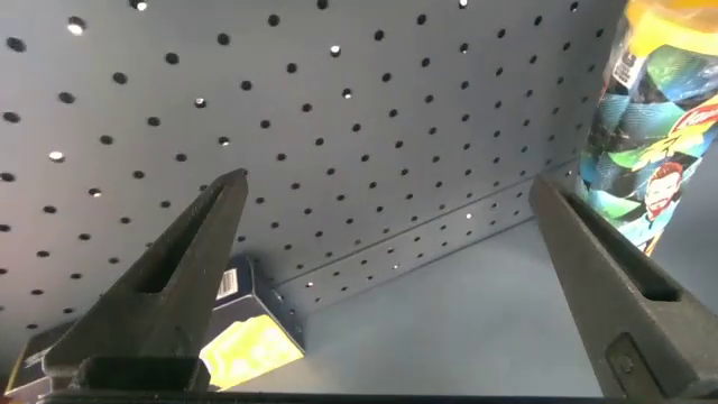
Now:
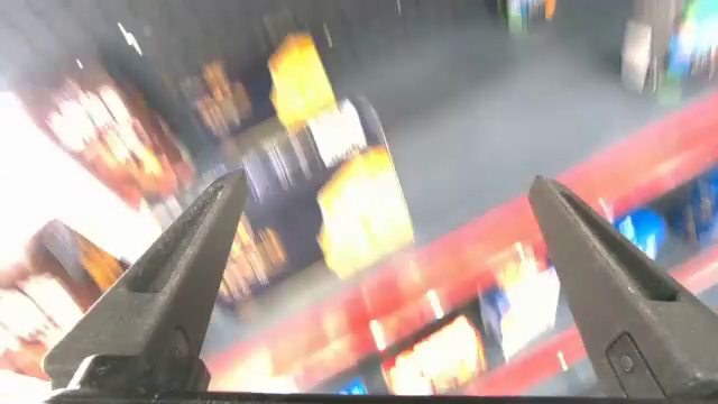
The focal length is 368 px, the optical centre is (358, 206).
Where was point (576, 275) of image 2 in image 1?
on the gripper
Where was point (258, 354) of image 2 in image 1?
out of view
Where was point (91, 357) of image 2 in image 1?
on the gripper
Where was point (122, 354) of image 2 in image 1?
on the gripper
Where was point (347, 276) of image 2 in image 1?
out of view
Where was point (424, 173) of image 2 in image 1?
out of view
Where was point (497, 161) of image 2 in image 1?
out of view
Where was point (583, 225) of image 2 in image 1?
on the gripper
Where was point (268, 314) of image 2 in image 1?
out of view
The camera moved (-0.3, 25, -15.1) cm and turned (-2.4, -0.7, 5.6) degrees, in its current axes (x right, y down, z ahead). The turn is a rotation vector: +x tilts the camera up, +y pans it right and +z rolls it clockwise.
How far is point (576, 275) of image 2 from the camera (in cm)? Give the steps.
Same point in image 1: it moves with the camera, so can't triangulate
Depth ≈ 9.4 cm
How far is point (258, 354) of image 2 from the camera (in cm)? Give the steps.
Same point in image 1: out of view, so can't triangulate
Depth ≈ 25.8 cm
